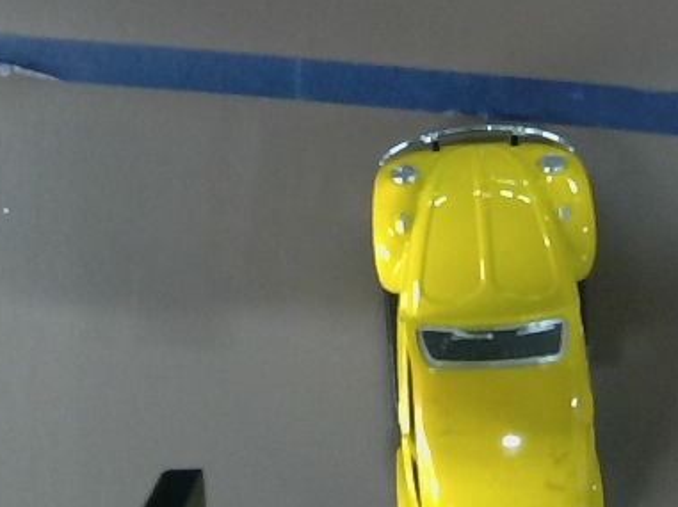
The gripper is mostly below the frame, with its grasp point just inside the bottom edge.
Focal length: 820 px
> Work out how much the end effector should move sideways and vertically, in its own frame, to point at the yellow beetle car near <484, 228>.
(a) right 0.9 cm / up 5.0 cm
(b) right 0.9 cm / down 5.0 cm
a
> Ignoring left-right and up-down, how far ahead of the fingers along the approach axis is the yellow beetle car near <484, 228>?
1.0 cm
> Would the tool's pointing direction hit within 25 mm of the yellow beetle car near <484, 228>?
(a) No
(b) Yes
a
